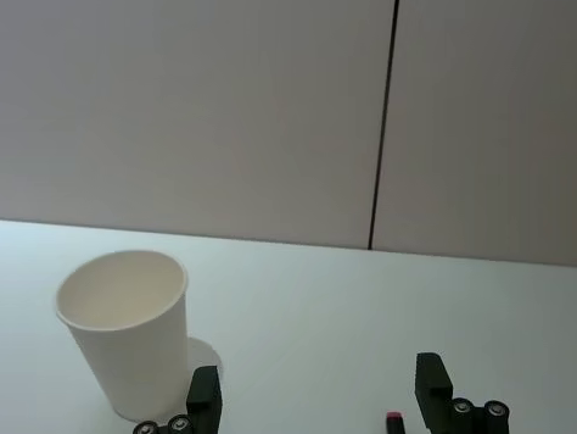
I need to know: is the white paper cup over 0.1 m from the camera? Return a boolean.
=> true
